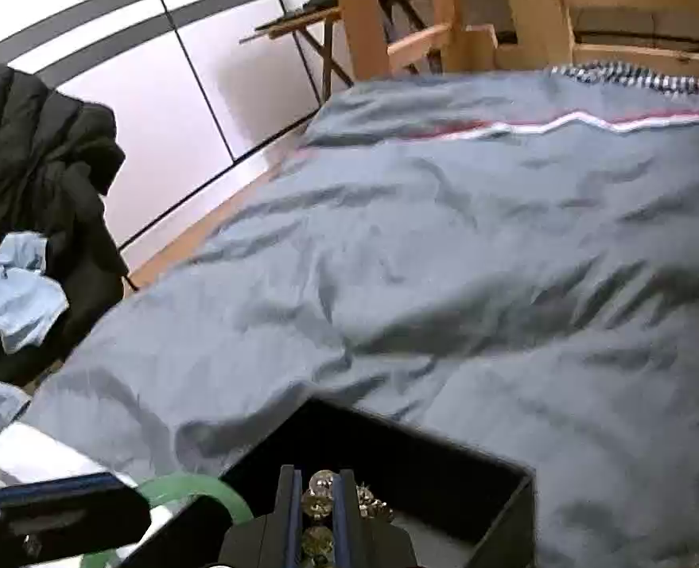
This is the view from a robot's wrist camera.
Estimate depth: the spot at (x=290, y=525). No need to be exact.
0.1 metres.

Going by depth from the camera, is the spot at (x=656, y=433) the nearer one relative to the spot at (x=133, y=49)? Answer yes or no.
Yes.

the depth at the spot at (x=74, y=26)? No need to be exact.
1.6 metres.

how about the spot at (x=278, y=69), is it farther than 1 metre from the camera
Answer yes or no.
Yes.

Give the depth of the spot at (x=285, y=32) relative to the camera. No need to be exact.
1.8 metres.

How much distance lies between the spot at (x=278, y=69) and the spot at (x=33, y=96), point to point? No need to be exact.
1.6 metres.

Give me the depth of the spot at (x=33, y=96). No need to be exact.
1.0 metres.

